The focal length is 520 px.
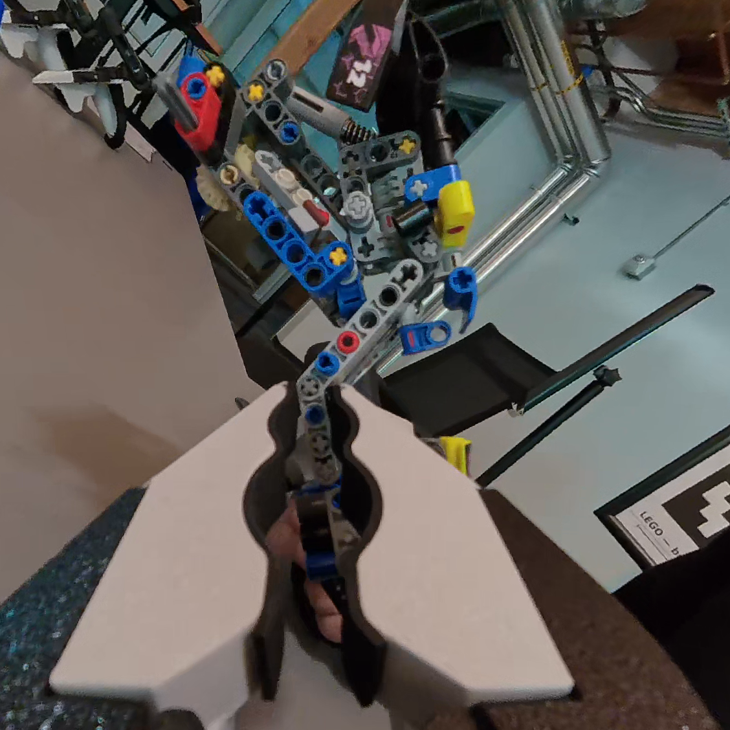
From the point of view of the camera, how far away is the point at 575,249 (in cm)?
374.9

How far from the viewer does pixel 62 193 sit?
0.510m

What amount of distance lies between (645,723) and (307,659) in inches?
9.13

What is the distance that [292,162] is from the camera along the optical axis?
0.482 ft

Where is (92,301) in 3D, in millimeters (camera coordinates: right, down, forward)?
(-200, -42, 373)

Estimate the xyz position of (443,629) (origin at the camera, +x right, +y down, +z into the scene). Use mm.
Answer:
(10, 37, 68)

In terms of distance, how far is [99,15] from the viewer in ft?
3.130

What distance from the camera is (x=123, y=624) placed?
0.064 meters

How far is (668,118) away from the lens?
3746mm

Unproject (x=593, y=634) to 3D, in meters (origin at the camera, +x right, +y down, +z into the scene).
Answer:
(0.031, 0.037, 0.069)

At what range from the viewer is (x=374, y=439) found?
0.110 metres

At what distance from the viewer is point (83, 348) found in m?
0.310

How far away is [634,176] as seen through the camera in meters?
3.837
